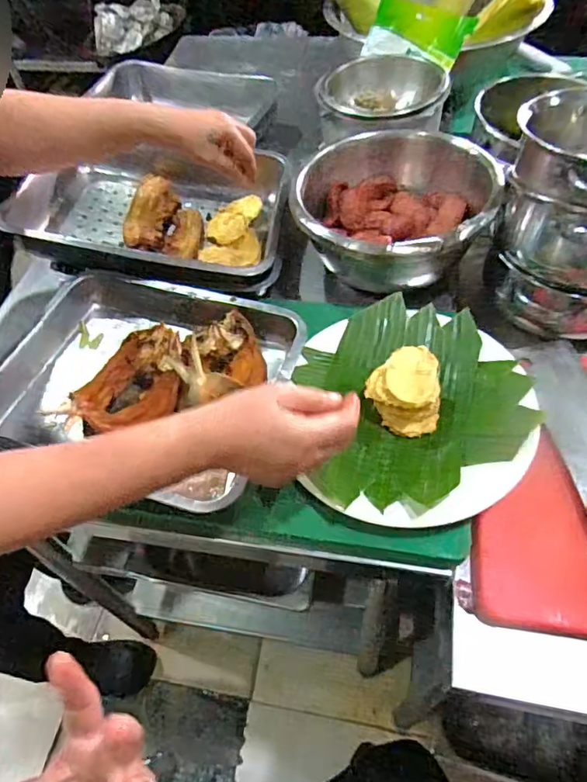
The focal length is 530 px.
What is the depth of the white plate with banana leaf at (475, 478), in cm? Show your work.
Edge pixels: (296, 478), (523, 478)
Physical size ≈ 22.6 cm
Size in pixels = 523 - 296 = 227 px
Depth = focal length × physical size / size in pixels = 530 × 22.6 / 227 = 52.8 cm
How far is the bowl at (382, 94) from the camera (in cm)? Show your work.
Edge pixels: (317, 105), (450, 87)
Physical size ≈ 19.8 cm
Size in pixels = √((450 - 317)² + (105 - 87)²) = 134 px
Depth = focal length × physical size / size in pixels = 530 × 19.8 / 134 = 78.3 cm
